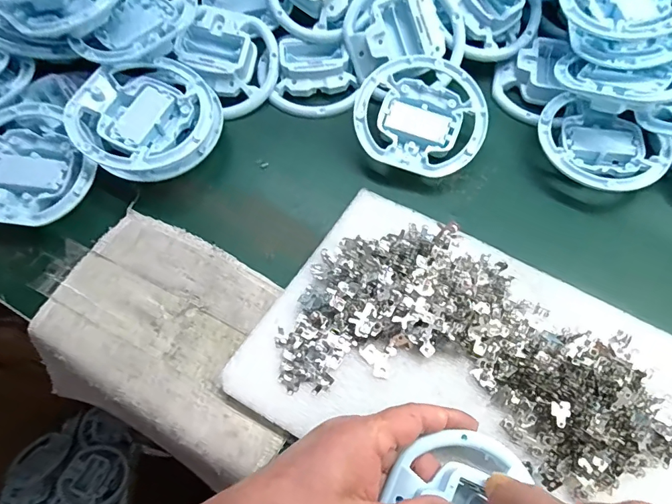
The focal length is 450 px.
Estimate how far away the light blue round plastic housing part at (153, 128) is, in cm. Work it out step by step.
Edges: (63, 120), (223, 120)
Physical size: about 12.4 cm
Apparent size = 223 - 63 = 160 px
Distance from the camera = focal length * physical size / apparent size = 450 * 12.4 / 160 = 34.9 cm
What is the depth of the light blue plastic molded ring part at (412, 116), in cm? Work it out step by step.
Edges: (352, 116), (489, 116)
Physical size: about 11.1 cm
Apparent size = 489 - 352 = 137 px
Distance from the camera = focal length * physical size / apparent size = 450 * 11.1 / 137 = 36.5 cm
